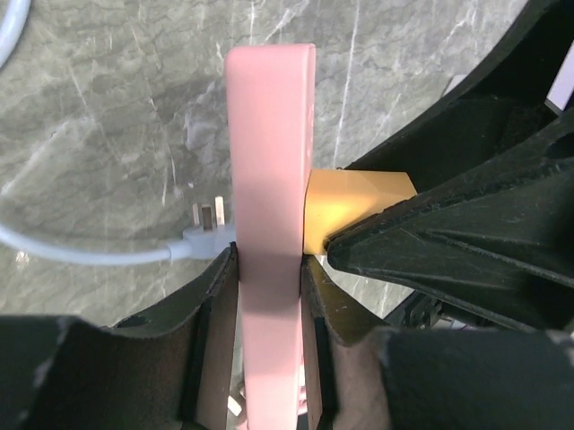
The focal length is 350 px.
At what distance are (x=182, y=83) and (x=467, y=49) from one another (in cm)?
38.4

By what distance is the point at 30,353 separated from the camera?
3.3 centimetres

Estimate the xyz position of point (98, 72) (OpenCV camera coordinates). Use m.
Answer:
(-0.101, -0.078, 0.187)

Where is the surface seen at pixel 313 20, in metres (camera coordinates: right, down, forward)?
(0.022, -0.154, 0.271)

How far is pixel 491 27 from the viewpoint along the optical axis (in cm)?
46.0

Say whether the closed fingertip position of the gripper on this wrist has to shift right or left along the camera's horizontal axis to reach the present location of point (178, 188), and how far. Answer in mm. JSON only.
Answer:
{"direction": "left", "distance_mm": 65}

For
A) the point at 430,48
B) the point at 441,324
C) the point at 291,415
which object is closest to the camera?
the point at 291,415

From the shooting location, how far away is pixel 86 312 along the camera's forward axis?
0.211 meters

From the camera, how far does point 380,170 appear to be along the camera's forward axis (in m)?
0.161

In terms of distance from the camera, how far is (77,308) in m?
0.207

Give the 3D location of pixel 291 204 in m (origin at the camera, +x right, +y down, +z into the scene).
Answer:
(0.002, -0.005, 0.126)

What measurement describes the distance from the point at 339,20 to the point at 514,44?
195 mm

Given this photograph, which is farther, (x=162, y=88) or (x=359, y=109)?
(x=359, y=109)

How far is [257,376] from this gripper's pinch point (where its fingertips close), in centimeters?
6.9

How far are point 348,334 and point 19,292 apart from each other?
0.646ft

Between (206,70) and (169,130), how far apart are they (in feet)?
0.153

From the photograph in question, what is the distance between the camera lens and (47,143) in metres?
0.180

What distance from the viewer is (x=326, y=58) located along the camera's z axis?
0.946 feet

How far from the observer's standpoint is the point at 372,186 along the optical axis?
0.135m

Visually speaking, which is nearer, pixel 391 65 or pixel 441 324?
pixel 391 65

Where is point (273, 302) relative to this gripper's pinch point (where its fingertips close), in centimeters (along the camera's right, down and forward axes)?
(0.1, 1.9, 0.1)

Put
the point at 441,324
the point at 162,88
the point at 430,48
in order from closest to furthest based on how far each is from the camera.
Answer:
1. the point at 162,88
2. the point at 430,48
3. the point at 441,324

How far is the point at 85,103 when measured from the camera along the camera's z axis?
0.187 metres

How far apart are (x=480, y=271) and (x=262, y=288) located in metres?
0.082

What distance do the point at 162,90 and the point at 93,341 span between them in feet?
0.659

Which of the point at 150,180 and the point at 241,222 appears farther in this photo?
the point at 150,180

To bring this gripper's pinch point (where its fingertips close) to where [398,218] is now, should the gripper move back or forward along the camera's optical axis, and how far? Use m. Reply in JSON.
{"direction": "back", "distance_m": 0.035}
